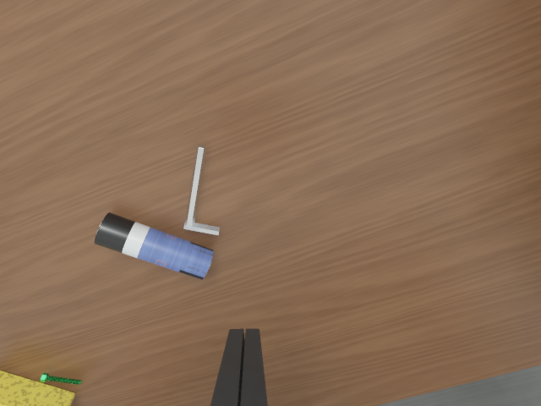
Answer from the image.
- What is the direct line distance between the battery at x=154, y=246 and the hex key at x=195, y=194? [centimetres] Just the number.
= 4.1
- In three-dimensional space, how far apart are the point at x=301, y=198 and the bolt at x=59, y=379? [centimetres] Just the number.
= 26.6
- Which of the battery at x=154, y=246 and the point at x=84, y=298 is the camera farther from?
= point at x=84, y=298
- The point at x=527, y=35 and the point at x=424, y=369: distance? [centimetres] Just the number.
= 27.0
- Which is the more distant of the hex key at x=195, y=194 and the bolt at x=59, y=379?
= bolt
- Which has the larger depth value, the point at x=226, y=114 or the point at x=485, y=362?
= point at x=485, y=362
